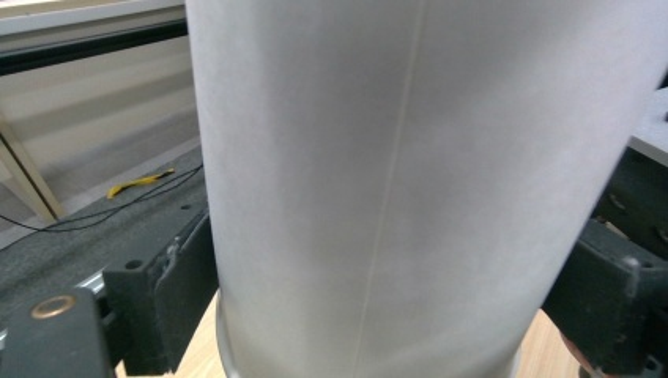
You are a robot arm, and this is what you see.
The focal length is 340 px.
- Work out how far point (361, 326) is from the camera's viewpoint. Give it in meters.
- Around 0.059 m.
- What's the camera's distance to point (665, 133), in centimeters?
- Approximately 12.1 cm.
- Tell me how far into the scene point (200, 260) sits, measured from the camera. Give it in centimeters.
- Looks like 7.8 cm.
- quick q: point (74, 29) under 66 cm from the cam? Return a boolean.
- false
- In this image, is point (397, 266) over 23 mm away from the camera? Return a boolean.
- true
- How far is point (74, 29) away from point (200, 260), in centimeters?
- Around 139.6 cm.
